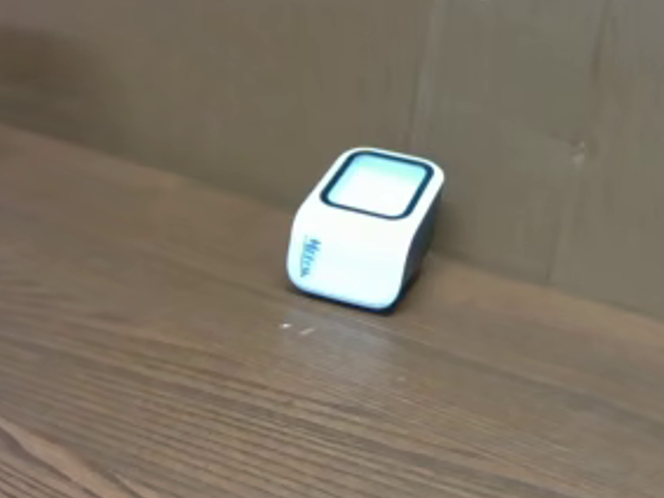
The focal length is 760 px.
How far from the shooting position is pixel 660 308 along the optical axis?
1.939ft

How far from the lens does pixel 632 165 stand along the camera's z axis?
1.878ft

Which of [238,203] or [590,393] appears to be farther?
[238,203]

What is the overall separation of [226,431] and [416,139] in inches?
13.45

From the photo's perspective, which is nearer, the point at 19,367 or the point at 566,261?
the point at 19,367

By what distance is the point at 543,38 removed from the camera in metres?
0.584

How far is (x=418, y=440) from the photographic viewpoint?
0.421m

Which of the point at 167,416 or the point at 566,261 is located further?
the point at 566,261

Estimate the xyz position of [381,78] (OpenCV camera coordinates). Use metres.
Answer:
(0.045, -0.147, 0.669)

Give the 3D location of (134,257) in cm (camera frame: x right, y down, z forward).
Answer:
(-15.1, 0.7, 61.9)

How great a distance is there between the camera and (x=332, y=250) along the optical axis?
55.4 centimetres

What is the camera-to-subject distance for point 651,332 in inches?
22.41

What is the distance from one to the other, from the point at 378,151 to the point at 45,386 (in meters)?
0.310

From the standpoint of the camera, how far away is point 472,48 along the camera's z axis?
2.025 feet

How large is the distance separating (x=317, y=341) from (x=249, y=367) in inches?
2.18

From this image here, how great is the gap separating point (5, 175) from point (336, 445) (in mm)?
508

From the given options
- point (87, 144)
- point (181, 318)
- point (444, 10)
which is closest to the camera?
point (181, 318)

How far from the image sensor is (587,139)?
0.587 metres

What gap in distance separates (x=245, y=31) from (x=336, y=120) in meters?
0.122

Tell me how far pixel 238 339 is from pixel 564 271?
0.285 metres

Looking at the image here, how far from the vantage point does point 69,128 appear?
89.9 centimetres

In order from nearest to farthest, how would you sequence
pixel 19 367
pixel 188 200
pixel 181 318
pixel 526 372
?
pixel 19 367 → pixel 526 372 → pixel 181 318 → pixel 188 200

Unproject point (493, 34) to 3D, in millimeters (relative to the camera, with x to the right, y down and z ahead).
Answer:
(130, -171, 604)
